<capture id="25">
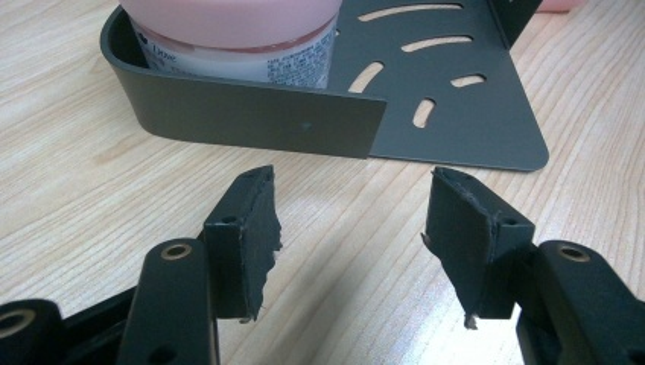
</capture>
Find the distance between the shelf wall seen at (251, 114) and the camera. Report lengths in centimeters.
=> 14.4
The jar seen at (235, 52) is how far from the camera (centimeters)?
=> 12.3
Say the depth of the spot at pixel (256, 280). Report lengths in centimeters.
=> 7.8
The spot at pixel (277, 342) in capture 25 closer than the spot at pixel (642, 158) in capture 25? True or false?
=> True.
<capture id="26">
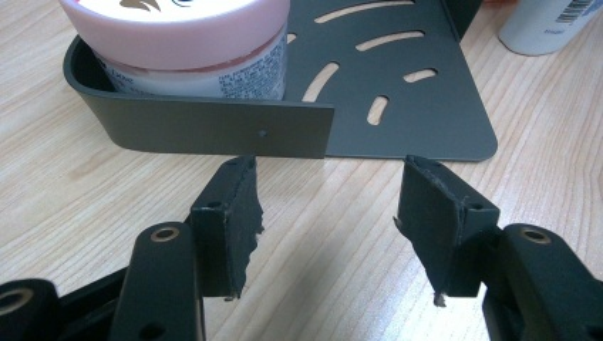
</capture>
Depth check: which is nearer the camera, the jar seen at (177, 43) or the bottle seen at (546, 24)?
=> jar
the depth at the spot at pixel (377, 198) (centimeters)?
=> 15.6
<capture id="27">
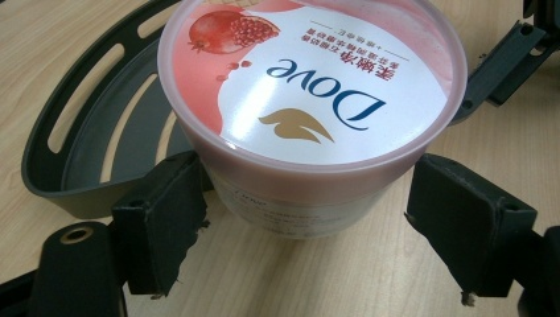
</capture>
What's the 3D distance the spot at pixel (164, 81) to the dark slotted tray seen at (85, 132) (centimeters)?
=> 20.1
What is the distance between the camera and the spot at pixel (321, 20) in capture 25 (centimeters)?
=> 13.0
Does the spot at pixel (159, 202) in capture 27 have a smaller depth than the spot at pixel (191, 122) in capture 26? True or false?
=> True.
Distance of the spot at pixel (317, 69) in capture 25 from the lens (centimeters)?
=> 15.2
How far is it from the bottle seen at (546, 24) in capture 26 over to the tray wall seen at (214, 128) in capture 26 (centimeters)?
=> 23.1
